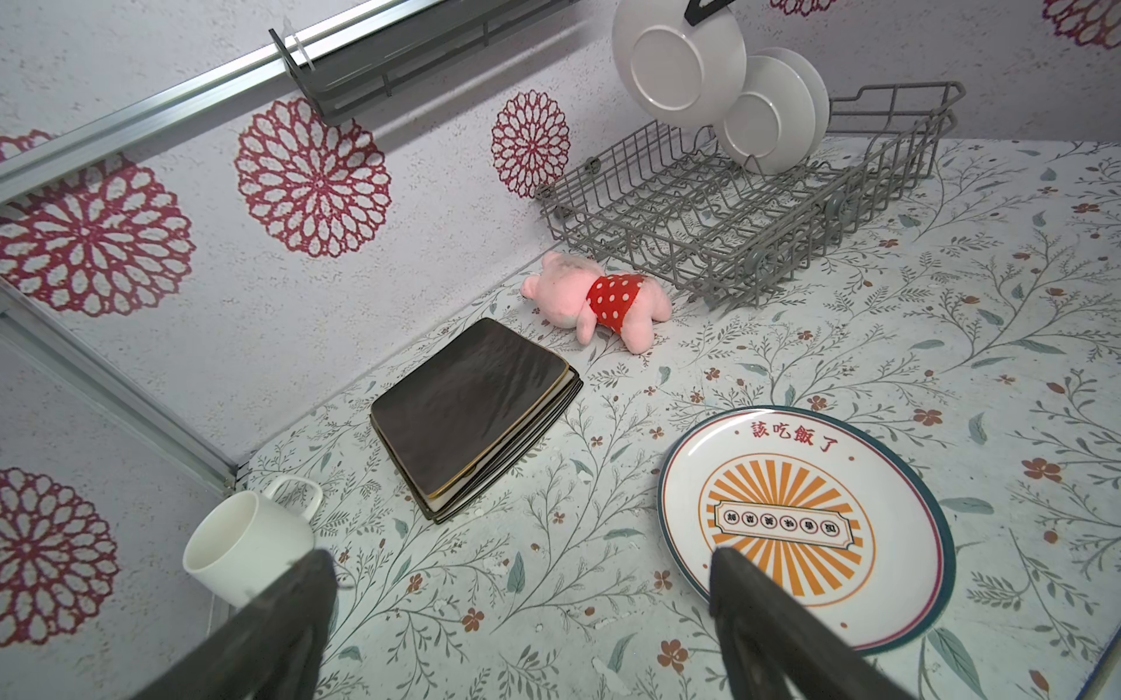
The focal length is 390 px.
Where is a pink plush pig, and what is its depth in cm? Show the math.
Pixel: (581, 297)
Edge pixels: (583, 344), (604, 272)
Size in pixels = sqrt((604 - 583)^2 + (344 - 272)^2) = 75 px
Actual size: about 9.4 cm
Distance = focal length * actual size / size in pixels = 390 * 9.4 / 75 = 48.9 cm
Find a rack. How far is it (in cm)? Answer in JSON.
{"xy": [660, 205], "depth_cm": 73.7}
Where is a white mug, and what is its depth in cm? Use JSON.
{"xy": [251, 538], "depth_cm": 39.0}
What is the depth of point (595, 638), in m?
0.298
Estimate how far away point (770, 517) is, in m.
0.303
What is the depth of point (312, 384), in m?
0.698
